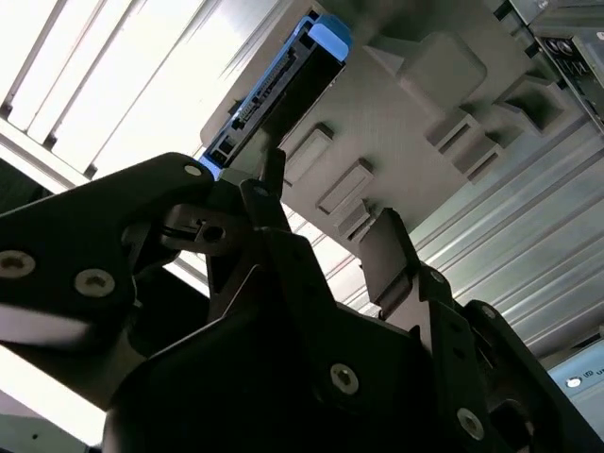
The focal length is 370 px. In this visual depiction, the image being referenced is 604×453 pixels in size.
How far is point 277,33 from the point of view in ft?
0.91

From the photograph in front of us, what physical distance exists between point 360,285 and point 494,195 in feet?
0.51

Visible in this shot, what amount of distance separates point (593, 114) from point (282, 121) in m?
0.28

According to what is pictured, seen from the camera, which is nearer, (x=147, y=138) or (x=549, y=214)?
(x=147, y=138)

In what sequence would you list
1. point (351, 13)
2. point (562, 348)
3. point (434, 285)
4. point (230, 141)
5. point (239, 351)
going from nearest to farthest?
point (239, 351)
point (434, 285)
point (230, 141)
point (351, 13)
point (562, 348)

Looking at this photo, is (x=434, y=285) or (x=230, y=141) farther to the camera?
(x=230, y=141)

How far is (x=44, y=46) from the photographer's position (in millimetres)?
287

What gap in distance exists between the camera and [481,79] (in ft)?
0.52

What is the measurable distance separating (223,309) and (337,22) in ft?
0.38

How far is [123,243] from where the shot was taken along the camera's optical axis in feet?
0.27

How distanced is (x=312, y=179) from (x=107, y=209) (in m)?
0.26

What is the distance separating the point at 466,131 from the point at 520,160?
80 mm

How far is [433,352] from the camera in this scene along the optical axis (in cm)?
8.4

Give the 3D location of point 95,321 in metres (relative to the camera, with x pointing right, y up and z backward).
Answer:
(-0.034, -0.016, -0.061)

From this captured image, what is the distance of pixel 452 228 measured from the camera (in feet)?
1.19

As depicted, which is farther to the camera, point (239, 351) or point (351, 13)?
point (351, 13)

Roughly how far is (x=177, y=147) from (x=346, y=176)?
0.15 m

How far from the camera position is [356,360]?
0.07 meters

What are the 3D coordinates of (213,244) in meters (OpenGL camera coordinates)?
(-0.025, -0.006, -0.106)

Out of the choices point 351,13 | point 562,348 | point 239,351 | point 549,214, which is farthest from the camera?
point 562,348

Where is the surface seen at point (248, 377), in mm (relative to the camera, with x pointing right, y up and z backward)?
(-9, -27, -66)

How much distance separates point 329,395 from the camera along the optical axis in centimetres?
6.3

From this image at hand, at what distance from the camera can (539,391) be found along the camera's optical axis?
9.5cm
